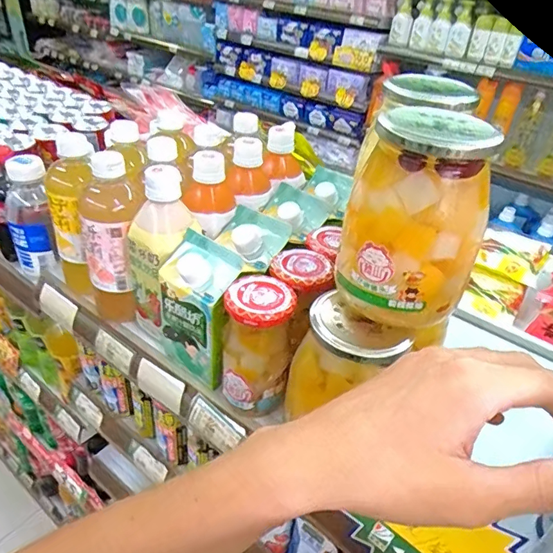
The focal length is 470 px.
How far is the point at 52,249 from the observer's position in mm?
590

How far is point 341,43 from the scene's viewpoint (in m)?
1.977

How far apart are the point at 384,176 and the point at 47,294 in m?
0.458

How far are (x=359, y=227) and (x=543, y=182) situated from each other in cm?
183.5

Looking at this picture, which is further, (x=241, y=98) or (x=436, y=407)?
(x=241, y=98)

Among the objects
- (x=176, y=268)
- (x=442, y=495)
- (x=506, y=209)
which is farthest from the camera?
(x=506, y=209)

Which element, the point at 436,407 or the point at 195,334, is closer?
the point at 436,407

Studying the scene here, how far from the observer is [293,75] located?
2.190 meters

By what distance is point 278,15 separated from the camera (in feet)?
6.894

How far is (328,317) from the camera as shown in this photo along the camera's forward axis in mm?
345

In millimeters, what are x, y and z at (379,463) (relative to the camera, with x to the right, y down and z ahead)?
(44, 80, 200)

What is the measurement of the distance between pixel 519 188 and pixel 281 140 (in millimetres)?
1737

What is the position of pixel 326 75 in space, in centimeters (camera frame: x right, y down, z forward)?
(22.7, -90.3, 209.7)

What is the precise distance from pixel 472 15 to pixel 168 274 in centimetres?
174.1

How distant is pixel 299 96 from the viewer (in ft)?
7.335

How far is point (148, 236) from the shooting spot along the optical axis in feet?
1.418

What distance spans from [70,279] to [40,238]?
8.0 centimetres

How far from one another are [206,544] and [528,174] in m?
1.961

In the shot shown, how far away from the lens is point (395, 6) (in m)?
1.817

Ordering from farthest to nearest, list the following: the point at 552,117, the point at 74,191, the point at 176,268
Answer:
the point at 552,117 > the point at 74,191 > the point at 176,268

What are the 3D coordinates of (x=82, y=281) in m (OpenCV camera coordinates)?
(-0.231, 0.007, 0.556)

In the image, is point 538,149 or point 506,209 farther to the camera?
point 506,209

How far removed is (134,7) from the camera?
2438 millimetres
